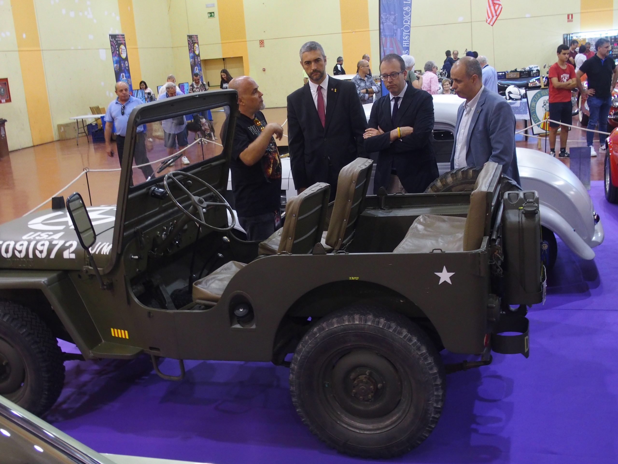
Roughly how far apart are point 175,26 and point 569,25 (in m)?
16.9

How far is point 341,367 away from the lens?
2.87 metres

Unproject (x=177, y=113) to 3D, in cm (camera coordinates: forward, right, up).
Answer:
(315, -71, 64)

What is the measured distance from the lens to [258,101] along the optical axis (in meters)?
4.12

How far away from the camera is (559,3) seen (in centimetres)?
2270

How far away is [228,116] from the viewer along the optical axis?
3713 mm

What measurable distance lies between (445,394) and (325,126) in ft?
8.42

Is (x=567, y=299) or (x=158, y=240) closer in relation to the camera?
(x=158, y=240)

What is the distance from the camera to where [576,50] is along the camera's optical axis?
19047mm

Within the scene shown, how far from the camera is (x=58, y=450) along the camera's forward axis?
1465mm

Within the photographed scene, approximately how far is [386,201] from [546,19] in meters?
22.5

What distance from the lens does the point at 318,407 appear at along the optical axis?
2920mm

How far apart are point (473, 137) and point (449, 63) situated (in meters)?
16.3

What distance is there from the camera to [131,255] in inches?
122

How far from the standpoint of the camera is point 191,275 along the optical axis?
3.76m

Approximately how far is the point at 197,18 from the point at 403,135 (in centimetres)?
2464

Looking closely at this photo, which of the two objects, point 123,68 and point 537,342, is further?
point 123,68

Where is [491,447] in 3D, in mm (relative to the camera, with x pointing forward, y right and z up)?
(2889, 897, -1061)

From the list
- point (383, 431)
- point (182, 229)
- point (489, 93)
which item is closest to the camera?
point (383, 431)

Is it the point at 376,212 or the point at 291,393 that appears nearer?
the point at 291,393

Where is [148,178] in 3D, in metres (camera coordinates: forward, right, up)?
(3.25, -0.89, 0.30)

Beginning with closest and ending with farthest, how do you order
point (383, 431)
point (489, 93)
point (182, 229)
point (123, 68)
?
1. point (383, 431)
2. point (182, 229)
3. point (489, 93)
4. point (123, 68)

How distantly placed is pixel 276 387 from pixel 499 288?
150cm
